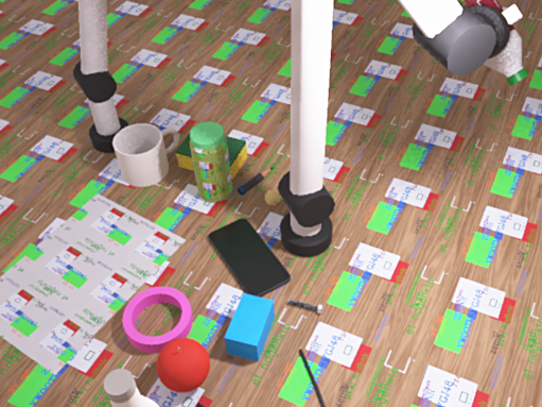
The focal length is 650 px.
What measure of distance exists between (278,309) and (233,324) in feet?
0.301

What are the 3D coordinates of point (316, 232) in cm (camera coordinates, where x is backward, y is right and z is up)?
(-105.7, 7.4, -4.6)

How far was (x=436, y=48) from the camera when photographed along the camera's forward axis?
2.412 feet

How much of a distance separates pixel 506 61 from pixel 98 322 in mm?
723

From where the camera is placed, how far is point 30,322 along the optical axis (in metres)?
1.008

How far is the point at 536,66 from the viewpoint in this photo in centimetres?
140.3

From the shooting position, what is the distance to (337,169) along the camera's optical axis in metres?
1.209

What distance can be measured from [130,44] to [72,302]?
73.5 cm

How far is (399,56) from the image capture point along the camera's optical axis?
4.759ft

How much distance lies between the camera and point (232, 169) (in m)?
1.188

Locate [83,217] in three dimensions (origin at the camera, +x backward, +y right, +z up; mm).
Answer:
(-1155, -333, -24)

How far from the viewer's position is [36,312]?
102.0 cm

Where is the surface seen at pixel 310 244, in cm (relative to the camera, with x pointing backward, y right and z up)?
(-104.6, 6.3, -6.6)

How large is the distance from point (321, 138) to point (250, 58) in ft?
2.015

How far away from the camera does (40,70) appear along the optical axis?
1.475m

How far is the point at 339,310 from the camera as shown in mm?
997

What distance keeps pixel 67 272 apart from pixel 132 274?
0.108m
